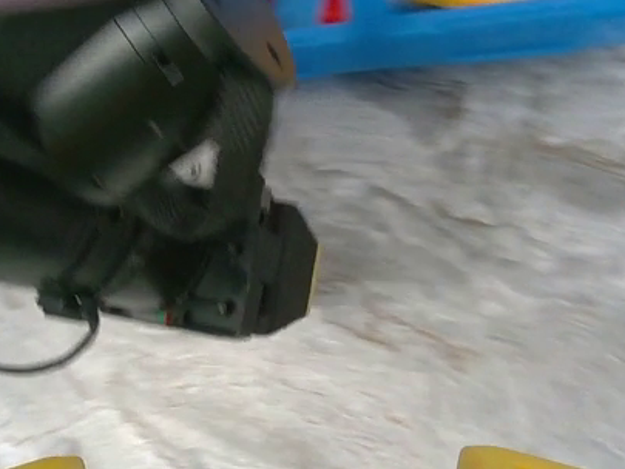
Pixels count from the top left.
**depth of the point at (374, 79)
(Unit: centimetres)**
~42 centimetres

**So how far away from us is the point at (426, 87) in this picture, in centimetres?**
~41 centimetres

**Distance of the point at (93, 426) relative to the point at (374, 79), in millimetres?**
~303 millimetres

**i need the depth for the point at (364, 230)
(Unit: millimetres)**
~382 millimetres

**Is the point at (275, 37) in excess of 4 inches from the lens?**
yes

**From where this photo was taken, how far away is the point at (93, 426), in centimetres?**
~39 centimetres

